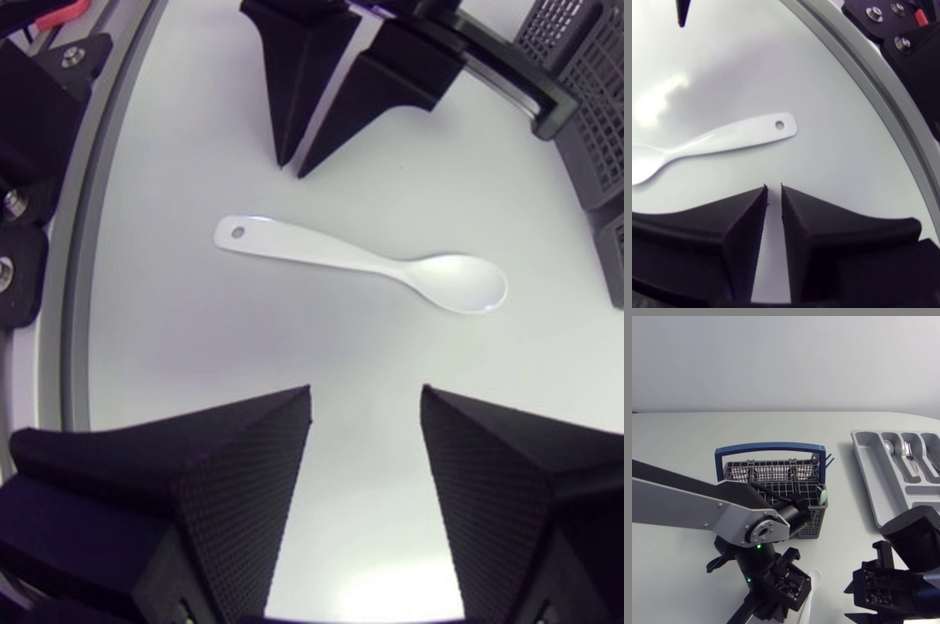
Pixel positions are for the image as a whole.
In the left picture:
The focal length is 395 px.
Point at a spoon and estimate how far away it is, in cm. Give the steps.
Position in the image: (370, 269)
Edges: (213, 237), (506, 292)
Apparent size = sqrt((506 - 213)**2 + (292 - 237)**2) = 298 px
Real size ~ 13.9 cm
Distance from the camera = focal length * real size / apparent size = 395 * 13.9 / 298 = 18.4 cm
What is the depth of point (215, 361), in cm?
15.2
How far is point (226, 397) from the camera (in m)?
0.15
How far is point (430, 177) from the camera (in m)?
0.20
